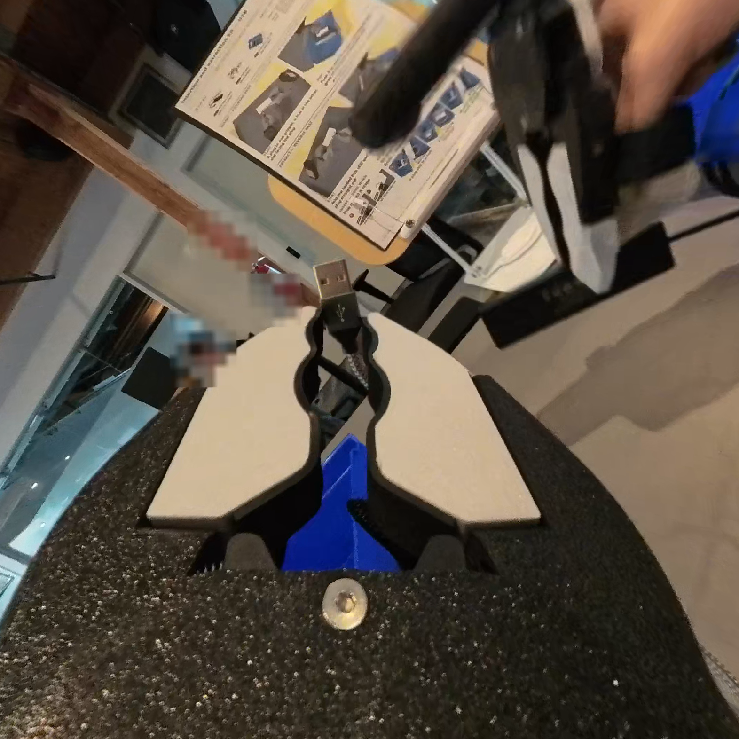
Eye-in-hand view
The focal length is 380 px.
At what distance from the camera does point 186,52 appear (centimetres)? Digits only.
294
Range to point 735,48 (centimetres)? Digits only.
17
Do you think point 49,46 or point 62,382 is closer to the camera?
point 49,46
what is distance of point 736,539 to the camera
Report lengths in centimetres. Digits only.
21
